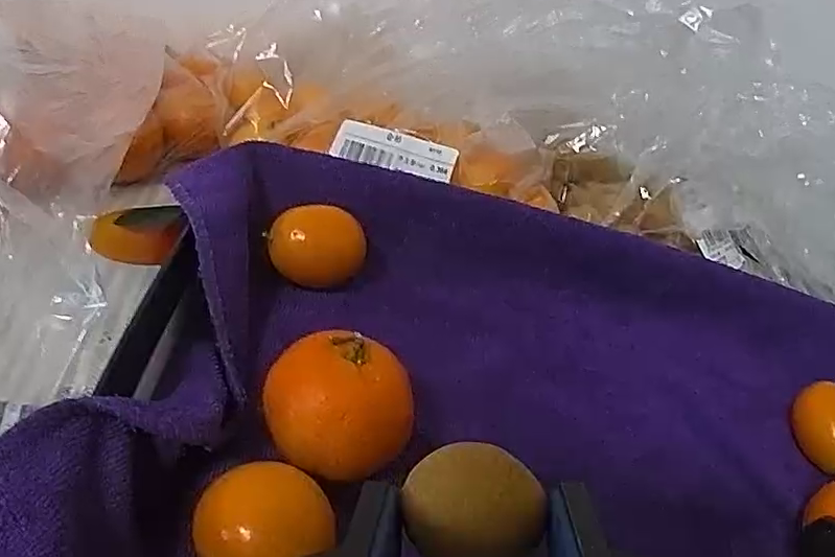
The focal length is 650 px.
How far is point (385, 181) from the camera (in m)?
0.252
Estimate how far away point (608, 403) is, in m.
0.240
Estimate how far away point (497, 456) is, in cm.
12.0
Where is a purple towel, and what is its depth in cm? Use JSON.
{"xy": [589, 325], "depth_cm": 27.3}
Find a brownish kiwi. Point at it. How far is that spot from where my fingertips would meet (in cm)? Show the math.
Where the fingertips would meet: at (471, 506), depth ≈ 13.1 cm
Brownish kiwi: at (472, 509), depth ≈ 11.2 cm
Ahead = object depth − fingertip depth = 11.2 − 13.1 = -1.9 cm
Right of the fingertips ≈ 0.0 cm
Down from the fingertips ≈ -0.4 cm
Distance = √(ahead² + right² + down²) = √((-1.9)² + 0.0² + (-0.4)²) = 1.9 cm
